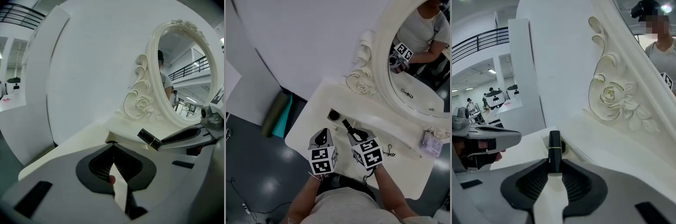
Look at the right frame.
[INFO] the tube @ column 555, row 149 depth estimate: 12 centimeters
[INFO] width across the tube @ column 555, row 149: 2 centimeters
